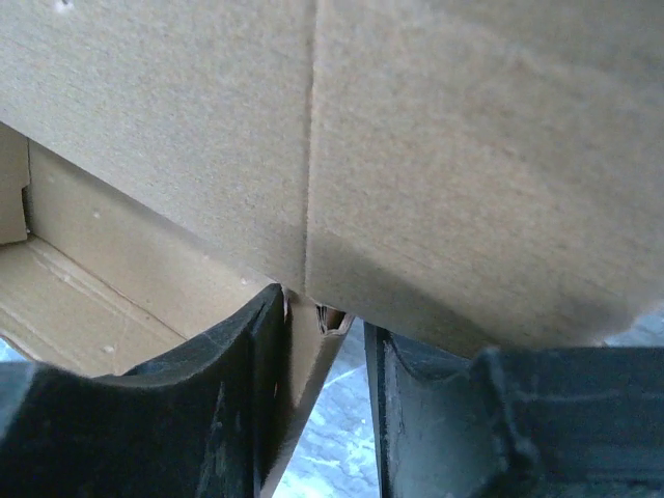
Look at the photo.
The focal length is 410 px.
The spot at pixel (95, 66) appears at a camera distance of 8.6 cm.
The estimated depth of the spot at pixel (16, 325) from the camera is 18.4 cm.
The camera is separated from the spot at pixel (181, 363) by 8.1 cm.
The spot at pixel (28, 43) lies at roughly 9.2 cm from the camera.
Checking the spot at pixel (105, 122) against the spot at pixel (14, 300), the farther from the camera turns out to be the spot at pixel (14, 300).
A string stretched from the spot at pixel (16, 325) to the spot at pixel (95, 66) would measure 15.6 cm.
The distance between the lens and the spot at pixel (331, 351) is 12.0 cm.
